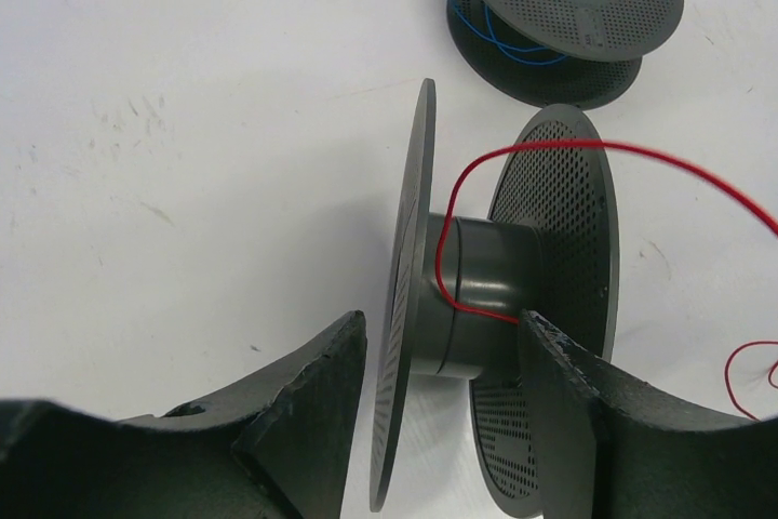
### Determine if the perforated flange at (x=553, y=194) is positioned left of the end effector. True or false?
False.

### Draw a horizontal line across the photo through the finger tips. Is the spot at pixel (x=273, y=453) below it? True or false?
True.

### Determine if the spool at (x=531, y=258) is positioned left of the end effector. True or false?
False.

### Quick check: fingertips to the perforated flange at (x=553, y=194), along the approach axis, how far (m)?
Around 0.08 metres to go.

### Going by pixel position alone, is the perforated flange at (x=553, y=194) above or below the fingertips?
In the photo, the perforated flange at (x=553, y=194) is above the fingertips.

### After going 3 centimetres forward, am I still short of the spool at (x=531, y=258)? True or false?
True.

